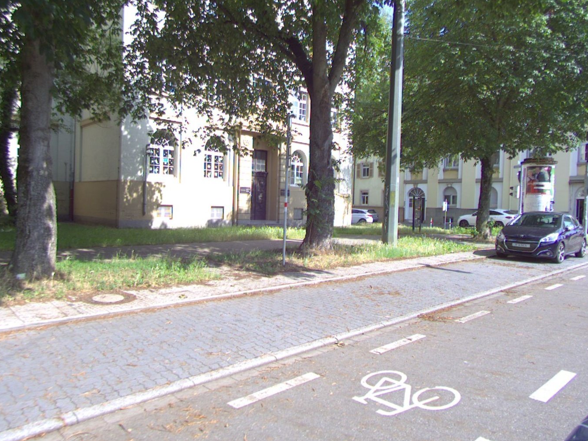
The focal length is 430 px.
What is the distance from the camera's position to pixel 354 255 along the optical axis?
1147 centimetres

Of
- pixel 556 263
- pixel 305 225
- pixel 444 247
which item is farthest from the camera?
pixel 444 247

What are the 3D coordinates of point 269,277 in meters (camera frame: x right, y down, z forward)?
(-0.48, 1.04, 8.23)

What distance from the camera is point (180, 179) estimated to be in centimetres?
2197

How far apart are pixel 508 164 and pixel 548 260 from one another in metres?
28.3

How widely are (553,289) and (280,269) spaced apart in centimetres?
528

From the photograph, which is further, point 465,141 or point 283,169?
point 283,169

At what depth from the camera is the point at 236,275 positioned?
8260 millimetres

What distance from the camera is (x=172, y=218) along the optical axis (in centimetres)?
2158

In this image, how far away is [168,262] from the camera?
8722 mm

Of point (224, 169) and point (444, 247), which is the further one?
point (224, 169)

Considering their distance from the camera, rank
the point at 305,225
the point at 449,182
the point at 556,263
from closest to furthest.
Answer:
the point at 305,225, the point at 556,263, the point at 449,182

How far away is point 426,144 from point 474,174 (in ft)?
70.3

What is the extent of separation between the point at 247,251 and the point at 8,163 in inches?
702

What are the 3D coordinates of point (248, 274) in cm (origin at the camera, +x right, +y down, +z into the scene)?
(-90, 101, 840)

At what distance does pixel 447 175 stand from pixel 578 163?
1036 cm

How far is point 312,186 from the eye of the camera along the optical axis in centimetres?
1167

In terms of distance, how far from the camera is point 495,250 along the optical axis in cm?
1564

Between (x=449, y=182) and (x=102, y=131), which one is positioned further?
(x=449, y=182)

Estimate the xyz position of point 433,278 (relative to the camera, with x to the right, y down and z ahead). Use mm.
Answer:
(2901, 1163, 9560)

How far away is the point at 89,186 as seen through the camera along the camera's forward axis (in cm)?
2205

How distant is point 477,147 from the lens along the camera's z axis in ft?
68.0

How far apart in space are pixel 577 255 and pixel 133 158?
17892 mm
